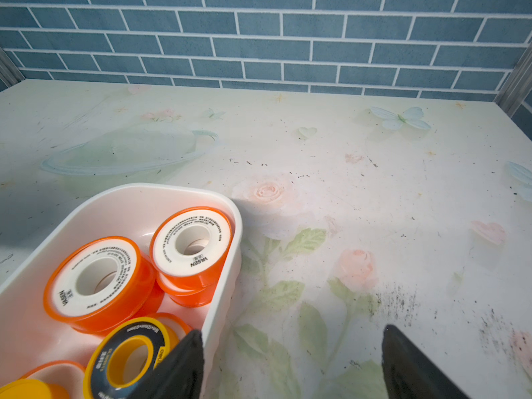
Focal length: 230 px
With respect to the sealing tape spool at 110,264, does a leftward slide of the gripper in the camera image move it toward it or away from it? -> Toward it.
Suppose the sealing tape spool at 110,264 and the yellow spool at 30,388 switched positions. On which side of the yellow spool at 30,388 would the sealing tape spool at 110,264 then be, right or left? -> Left.
